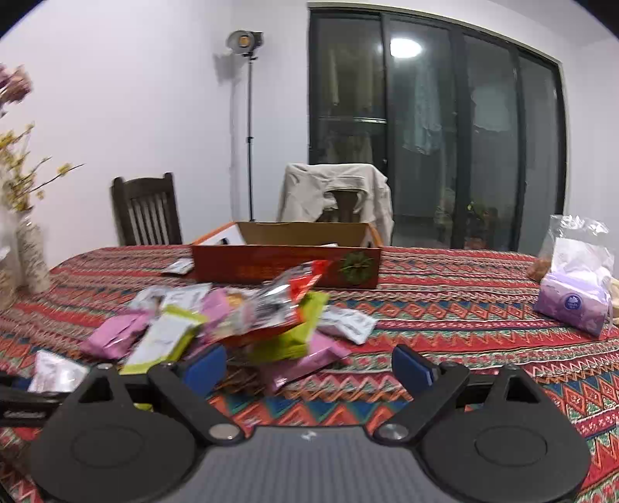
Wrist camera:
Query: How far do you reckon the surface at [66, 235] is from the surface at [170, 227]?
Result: 571 mm.
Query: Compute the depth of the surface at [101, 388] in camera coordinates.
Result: 68 mm.
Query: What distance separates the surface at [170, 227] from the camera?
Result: 1165 mm.
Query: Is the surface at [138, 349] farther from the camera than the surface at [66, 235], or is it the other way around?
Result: The surface at [66, 235].
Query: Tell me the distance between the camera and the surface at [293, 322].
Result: 221 mm.
